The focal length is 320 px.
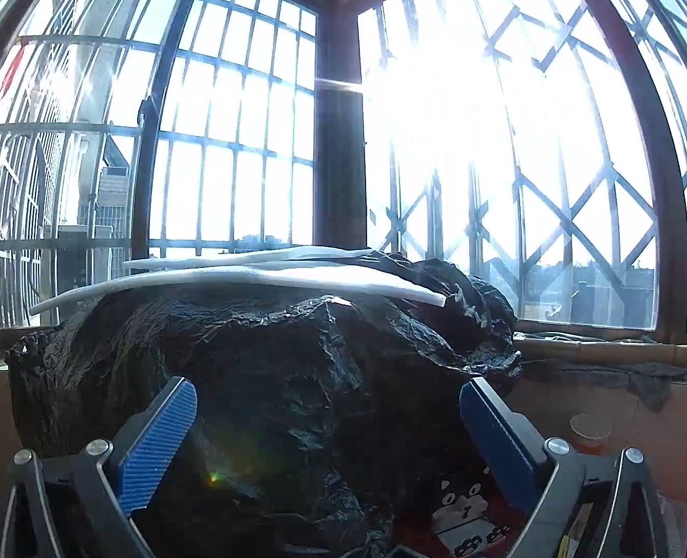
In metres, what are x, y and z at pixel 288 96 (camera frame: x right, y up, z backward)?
(-0.198, 0.685, -1.029)

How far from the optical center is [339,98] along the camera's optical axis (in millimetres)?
977

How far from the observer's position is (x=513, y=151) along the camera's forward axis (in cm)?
69.0

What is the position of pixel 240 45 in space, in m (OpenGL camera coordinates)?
(-0.365, 0.861, -0.884)

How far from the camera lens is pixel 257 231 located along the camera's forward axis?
96.6 cm

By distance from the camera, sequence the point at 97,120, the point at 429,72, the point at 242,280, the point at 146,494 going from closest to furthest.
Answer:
the point at 146,494 → the point at 242,280 → the point at 97,120 → the point at 429,72

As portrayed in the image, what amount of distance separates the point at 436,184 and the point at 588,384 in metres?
0.654

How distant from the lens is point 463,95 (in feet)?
2.502

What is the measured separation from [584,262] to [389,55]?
89.8 cm

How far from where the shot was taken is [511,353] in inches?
16.73

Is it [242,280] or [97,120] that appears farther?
[97,120]

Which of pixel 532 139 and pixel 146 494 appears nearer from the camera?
pixel 146 494

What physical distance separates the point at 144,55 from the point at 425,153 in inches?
36.45

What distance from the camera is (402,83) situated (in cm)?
88.9

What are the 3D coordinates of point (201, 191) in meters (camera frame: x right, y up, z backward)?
(-0.415, 0.261, -0.837)

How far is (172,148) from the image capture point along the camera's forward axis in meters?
0.768

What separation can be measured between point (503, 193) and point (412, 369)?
26.53 inches

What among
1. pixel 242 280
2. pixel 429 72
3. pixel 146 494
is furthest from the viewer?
pixel 429 72

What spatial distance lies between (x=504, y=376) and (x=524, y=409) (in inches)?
8.18

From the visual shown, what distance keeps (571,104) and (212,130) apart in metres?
1.027

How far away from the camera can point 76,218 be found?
585 mm

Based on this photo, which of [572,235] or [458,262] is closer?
[572,235]

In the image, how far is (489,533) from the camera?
327mm
